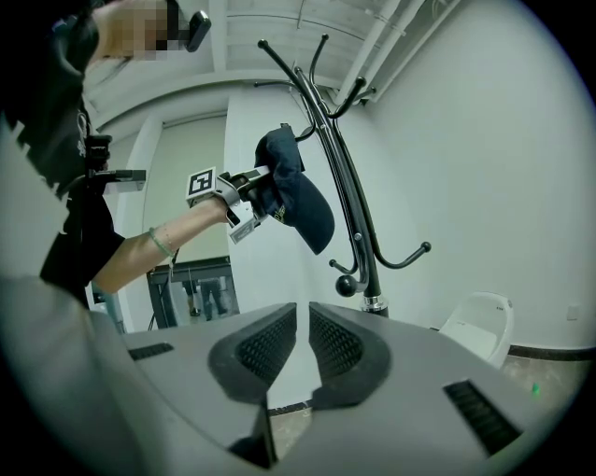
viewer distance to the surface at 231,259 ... 29.0 inches
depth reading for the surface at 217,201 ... 9.6 inches
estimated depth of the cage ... Not found
